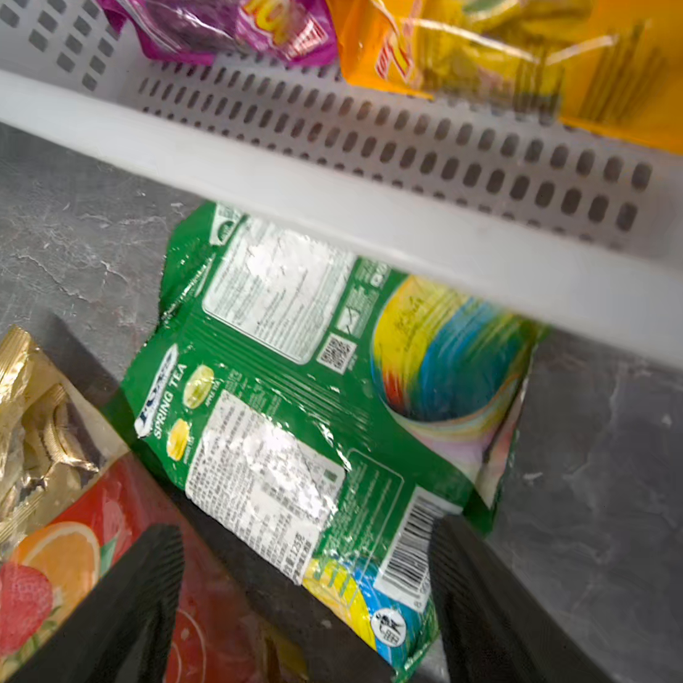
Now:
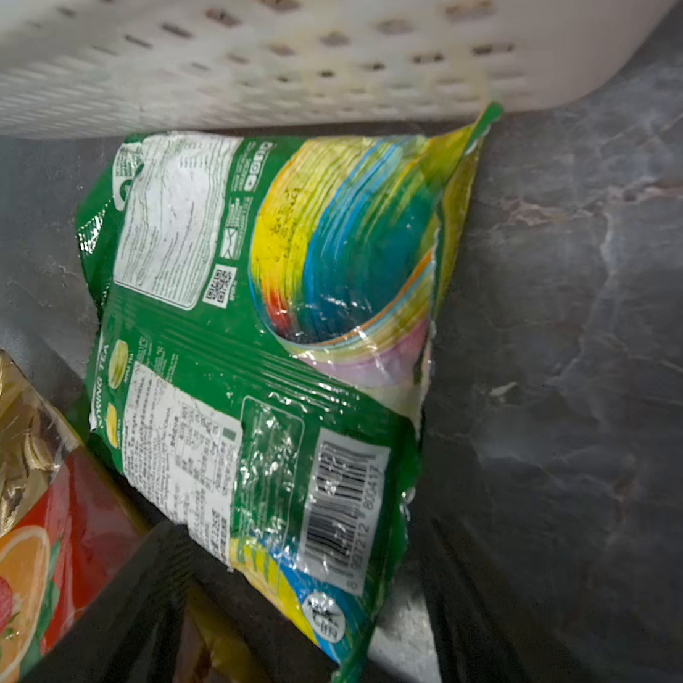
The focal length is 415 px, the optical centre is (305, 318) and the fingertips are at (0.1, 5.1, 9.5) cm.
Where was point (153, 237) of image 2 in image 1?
[254, 283]
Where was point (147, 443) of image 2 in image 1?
[228, 465]
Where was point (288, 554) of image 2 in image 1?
[368, 577]
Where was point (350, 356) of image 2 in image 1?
[447, 438]
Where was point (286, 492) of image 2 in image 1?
[377, 529]
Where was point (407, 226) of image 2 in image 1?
[502, 356]
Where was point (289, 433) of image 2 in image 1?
[389, 485]
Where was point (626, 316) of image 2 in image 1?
[618, 446]
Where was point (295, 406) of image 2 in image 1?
[397, 465]
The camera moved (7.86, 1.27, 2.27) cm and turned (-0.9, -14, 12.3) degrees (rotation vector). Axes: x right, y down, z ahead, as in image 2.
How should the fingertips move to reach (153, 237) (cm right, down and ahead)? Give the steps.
Match in image 1: (254, 283)
Lens distortion: small
Corrected for the turn = (254, 283) rotated by (0.9, 14, -12.3) degrees = (348, 277)
Parallax in x = 348 − 153 = 195 px
Pixels from centre = 348 − 305 = 43 px
Depth = (focal length × move right − pixels from centre × move ahead) ÷ parallax = (415 × 7.86 − 43 × 2.27) ÷ 195 = (3261.9 − 97.61) ÷ 195 = 3164.29 ÷ 195 = 16.2 cm
Right of the camera ≈ -5.9 cm
Down from the camera ≈ -3.0 cm
Offset = (right, down, depth) − fingertips = (-5.9, -3.0, 16.2) − (0.1, 5.1, 9.5) = (-6.0, -8.1, 6.7) cm
Would the fingertips close on that exact spot? no
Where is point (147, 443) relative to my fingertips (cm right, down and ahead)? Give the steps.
Match in image 1: (228, 465)
Lens distortion: small
Corrected for the turn = (228, 465) rotated by (0.9, 14, -12.3) degrees = (362, 459)
Parallax in x = 362 − 147 = 215 px
Pixels from centre = 362 − 305 = 57 px
Depth = (focal length × move right − pixels from centre × move ahead) ÷ parallax = (415 × 7.86 − 57 × 2.27) ÷ 215 = (3261.9 − 129.39) ÷ 215 = 3132.51 ÷ 215 = 14.6 cm
Right of the camera ≈ -5.6 cm
Down from the camera ≈ 4.1 cm
Offset = (right, down, depth) − fingertips = (-5.6, 4.1, 14.6) − (0.1, 5.1, 9.5) = (-5.7, -1.0, 5.1) cm
Would the fingertips close on that exact spot? no
